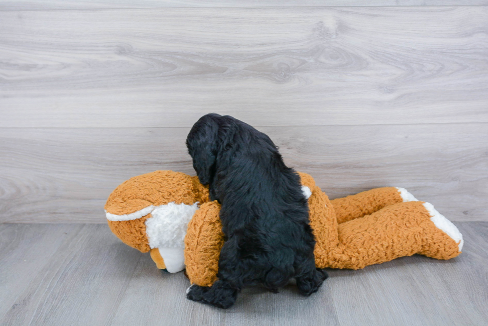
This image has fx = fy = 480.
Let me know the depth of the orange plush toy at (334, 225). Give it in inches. 34.8 inches.
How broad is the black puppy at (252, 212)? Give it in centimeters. 13.9 centimeters.
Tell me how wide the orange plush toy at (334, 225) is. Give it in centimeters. 25.5 centimeters.
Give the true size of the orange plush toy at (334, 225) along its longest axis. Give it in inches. 25.4 inches.
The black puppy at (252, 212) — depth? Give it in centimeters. 75.1 centimeters.
